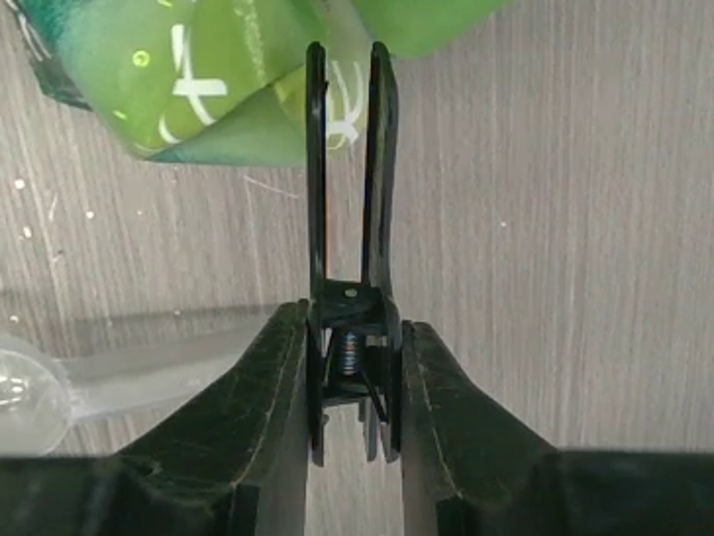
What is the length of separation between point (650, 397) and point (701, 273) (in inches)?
3.36

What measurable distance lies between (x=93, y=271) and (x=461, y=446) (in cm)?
29.5

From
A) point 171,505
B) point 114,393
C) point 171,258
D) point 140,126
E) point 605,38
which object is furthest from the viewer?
point 605,38

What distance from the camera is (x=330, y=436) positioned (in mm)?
421

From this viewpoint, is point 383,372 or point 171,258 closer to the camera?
point 383,372

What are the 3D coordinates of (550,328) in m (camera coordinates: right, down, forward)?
(0.111, 0.035, 0.442)

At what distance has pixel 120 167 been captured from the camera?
0.335 m

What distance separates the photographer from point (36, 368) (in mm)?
321

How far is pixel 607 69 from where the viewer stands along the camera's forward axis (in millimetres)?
393

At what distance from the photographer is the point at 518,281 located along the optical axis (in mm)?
423

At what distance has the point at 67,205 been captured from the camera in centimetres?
33.4

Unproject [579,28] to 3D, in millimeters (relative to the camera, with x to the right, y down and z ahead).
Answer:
(112, -121, 380)

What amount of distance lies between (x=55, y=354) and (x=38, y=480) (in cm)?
34.7

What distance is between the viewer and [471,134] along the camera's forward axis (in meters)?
0.382

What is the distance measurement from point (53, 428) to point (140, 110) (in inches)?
8.06

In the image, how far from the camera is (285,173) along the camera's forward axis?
35.9cm

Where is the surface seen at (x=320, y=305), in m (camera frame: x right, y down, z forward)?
(-0.006, 0.007, 0.137)

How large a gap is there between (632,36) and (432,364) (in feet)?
1.101

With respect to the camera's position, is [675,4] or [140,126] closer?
[140,126]

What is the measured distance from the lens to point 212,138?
16.7cm

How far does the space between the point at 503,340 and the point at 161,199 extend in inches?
8.05

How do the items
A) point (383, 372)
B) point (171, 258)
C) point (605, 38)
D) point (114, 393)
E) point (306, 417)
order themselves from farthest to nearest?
point (605, 38), point (171, 258), point (114, 393), point (383, 372), point (306, 417)

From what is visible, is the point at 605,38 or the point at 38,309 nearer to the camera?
the point at 38,309
